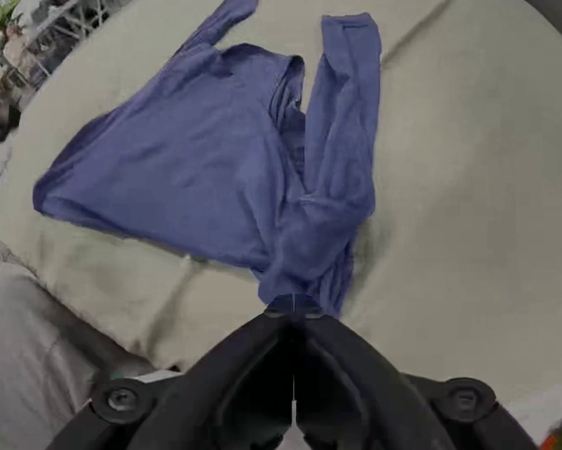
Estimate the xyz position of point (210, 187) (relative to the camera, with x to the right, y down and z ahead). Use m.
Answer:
(-0.075, -0.039, 0.252)

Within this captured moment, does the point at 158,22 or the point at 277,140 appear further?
the point at 158,22

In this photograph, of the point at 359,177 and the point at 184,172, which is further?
the point at 184,172

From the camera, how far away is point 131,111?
0.31m

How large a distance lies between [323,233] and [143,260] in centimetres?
19.4

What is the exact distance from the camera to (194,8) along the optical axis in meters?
0.48

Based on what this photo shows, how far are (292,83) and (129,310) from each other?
327mm

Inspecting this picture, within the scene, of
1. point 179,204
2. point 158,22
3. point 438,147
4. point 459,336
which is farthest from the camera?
point 158,22

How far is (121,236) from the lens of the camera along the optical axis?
10.30 inches

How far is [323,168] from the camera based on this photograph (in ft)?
0.73

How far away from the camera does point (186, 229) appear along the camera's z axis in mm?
241

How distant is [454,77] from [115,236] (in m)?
0.48

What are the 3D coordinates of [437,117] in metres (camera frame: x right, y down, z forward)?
(0.172, -0.113, 0.217)

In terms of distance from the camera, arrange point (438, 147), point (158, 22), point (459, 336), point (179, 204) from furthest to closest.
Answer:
point (158, 22) > point (179, 204) > point (438, 147) > point (459, 336)

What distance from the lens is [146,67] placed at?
1.249ft

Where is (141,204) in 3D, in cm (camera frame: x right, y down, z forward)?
(-16.4, -1.9, 26.2)

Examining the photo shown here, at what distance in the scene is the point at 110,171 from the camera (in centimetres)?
27.9

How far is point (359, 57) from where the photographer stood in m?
0.27

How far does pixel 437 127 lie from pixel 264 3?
47.2 centimetres

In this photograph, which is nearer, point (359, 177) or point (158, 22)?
point (359, 177)

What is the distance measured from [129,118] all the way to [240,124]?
20.1 centimetres

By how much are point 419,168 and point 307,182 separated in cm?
10.8

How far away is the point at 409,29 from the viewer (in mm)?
277
